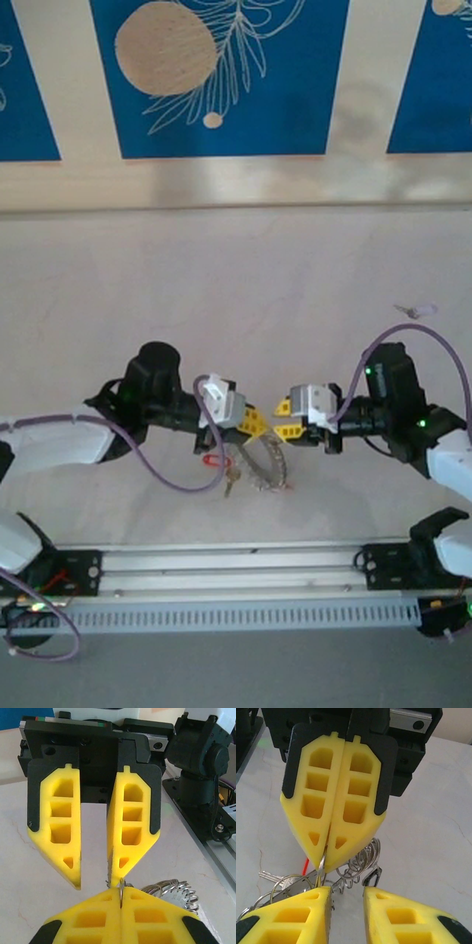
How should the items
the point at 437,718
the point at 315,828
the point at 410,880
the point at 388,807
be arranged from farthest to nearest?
the point at 388,807 → the point at 410,880 → the point at 437,718 → the point at 315,828

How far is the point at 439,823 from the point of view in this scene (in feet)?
1.24

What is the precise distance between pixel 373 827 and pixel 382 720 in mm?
54

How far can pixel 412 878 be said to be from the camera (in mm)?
279

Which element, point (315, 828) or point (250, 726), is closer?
point (315, 828)

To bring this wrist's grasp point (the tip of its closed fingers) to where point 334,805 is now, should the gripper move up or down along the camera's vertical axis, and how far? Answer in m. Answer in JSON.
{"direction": "up", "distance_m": 0.043}

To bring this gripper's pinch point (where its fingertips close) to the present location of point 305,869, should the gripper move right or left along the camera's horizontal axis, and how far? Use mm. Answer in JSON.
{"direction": "left", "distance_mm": 58}

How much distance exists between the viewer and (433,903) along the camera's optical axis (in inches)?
10.38

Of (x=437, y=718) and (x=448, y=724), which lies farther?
(x=448, y=724)

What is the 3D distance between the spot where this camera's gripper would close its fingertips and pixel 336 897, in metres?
0.15

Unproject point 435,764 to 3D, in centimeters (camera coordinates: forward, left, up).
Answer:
(53.9, -22.4, 16.9)

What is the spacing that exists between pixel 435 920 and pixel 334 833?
0.168 ft

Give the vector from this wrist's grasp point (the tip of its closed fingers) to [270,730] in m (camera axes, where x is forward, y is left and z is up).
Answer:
(0.024, 0.049, 0.093)

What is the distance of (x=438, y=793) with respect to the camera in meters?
0.45

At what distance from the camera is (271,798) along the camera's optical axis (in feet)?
1.00

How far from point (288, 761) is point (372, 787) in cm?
4.2

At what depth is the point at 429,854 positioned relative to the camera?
320mm

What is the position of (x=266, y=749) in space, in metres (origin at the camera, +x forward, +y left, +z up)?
(0.386, 0.180, 0.158)

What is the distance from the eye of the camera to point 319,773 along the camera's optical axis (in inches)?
3.54

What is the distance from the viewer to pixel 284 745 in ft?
0.42

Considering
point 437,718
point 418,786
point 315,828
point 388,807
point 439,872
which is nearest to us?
point 315,828

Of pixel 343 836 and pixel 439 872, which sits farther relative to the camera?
pixel 439 872

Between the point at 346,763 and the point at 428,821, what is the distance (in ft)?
1.03

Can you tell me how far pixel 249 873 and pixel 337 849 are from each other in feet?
0.59

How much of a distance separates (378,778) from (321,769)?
1.08 inches

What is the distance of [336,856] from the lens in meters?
0.09

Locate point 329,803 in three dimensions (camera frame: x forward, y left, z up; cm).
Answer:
(9.0, 1.1, 1.0)
